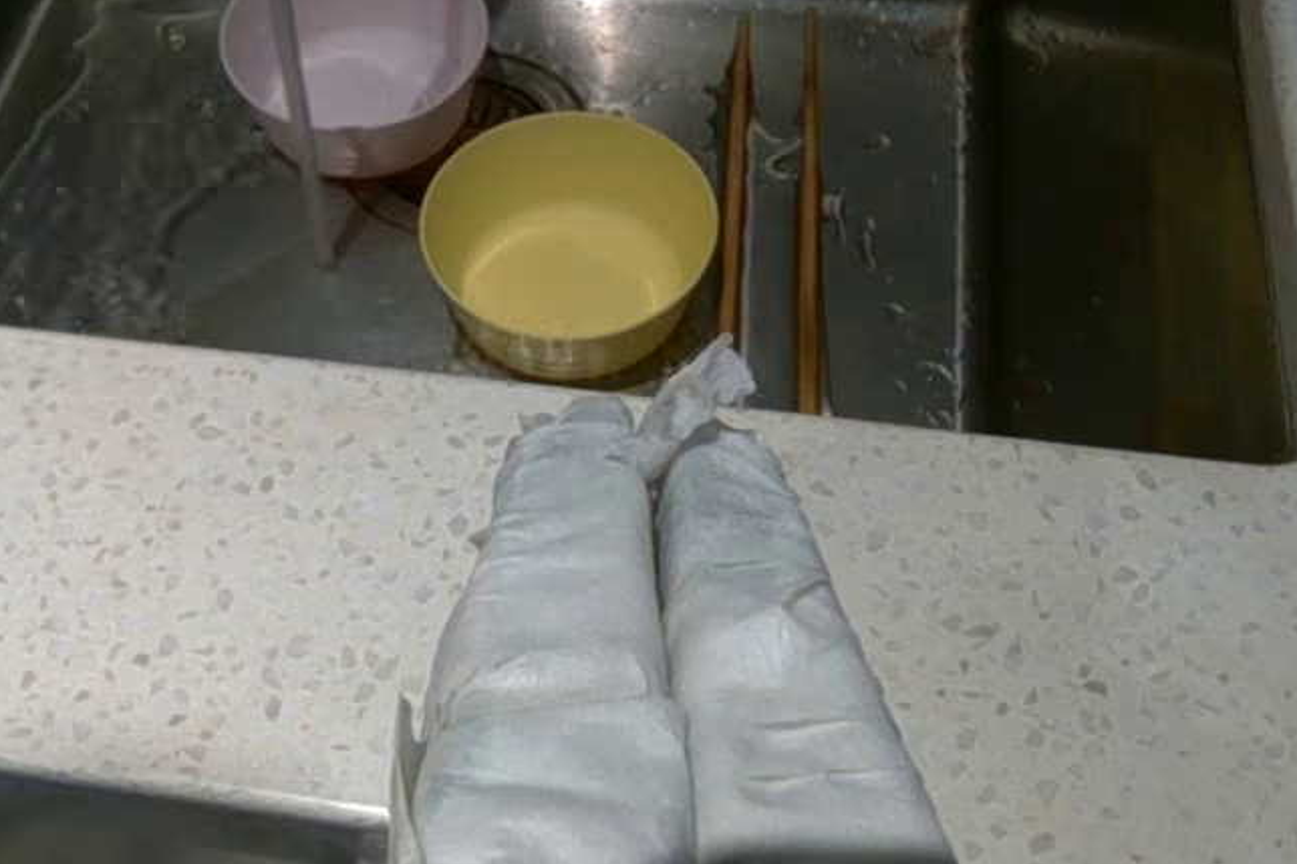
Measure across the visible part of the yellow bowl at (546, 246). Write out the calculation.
Actual size ≈ 12.4 cm
Edges: (421, 246), (713, 246)
Apparent size = 713 - 421 = 292 px
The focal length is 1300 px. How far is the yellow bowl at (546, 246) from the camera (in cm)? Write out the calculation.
Distance from the camera = focal length * actual size / apparent size = 1300 * 12.4 / 292 = 55.2 cm
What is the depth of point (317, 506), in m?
0.27
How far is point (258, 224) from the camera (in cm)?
62.0
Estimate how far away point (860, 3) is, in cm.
63.7
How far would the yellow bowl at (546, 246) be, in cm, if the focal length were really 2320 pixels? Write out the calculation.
Distance from the camera = focal length * actual size / apparent size = 2320 * 12.4 / 292 = 98.5 cm
